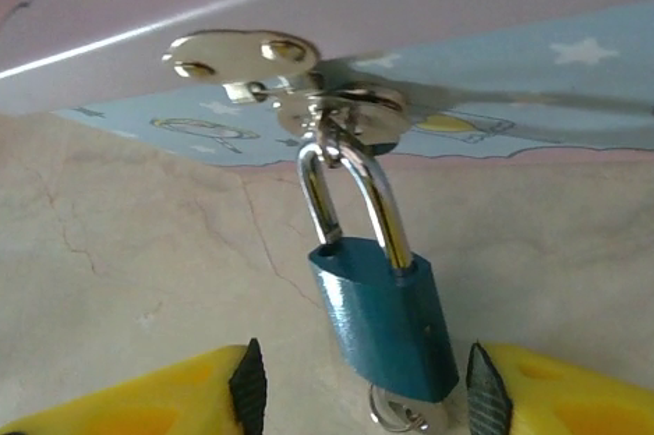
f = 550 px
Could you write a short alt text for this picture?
A blue-green padlock hangs from a metal clasp on a pastel box decorated with stars, between two yellow gripper fingers.
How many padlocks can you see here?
There is one padlock.
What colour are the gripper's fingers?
The gripper's fingers are yellow, with dark tips.
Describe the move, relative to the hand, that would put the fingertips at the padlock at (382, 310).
Move the gripper 3 mm to the right, 12 mm up and 2 mm forward.
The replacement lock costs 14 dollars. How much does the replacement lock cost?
The replacement lock costs 14 dollars.
